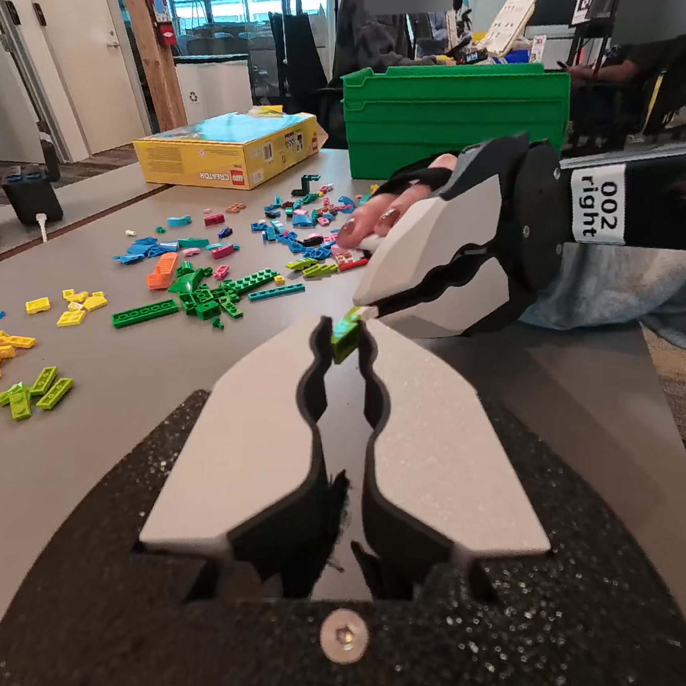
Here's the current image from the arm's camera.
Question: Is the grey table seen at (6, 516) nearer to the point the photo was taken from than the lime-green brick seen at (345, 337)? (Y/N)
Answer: N

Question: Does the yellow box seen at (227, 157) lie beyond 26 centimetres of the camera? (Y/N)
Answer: Y

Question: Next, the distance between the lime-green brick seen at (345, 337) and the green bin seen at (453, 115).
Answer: 51.9 centimetres

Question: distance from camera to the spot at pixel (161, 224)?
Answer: 49.3 centimetres

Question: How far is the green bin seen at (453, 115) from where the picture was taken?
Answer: 54.4 centimetres

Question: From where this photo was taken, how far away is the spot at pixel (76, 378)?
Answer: 26.4 centimetres

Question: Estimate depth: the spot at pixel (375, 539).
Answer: 7.4 centimetres

